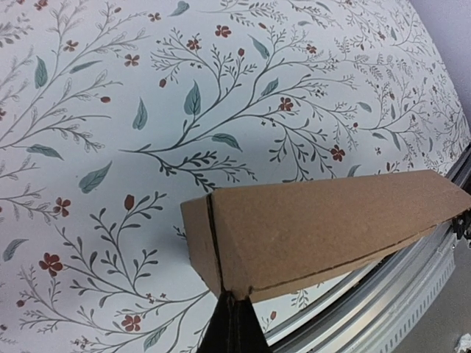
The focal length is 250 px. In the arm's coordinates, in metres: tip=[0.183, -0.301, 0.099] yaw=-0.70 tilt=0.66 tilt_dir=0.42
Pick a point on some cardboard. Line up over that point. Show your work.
Cardboard: pixel (274, 240)
Where the gripper would land: (198, 265)
Offset right in the image ≈ 0.008 m
Offset up in the image ≈ 0.028 m
Image right, in the arm's axes = (cos(yaw), sin(yaw)) = (cos(-0.70), sin(-0.70)) = (0.765, -0.644)
Image up, in the arm's axes = (-sin(yaw), cos(yaw)) = (0.644, 0.765)
Move = offset right * image right + offset up * image up = 0.008 * (0.765, -0.644) + 0.028 * (0.644, 0.765) = (0.024, 0.016) m
Target = tip + move = (0.183, -0.301) + (0.024, 0.016) = (0.207, -0.285) m
Distance to move = sqrt(0.024^2 + 0.016^2) = 0.029 m
Lined up before moving (within 0.02 m)? 0.029 >= 0.02, so no
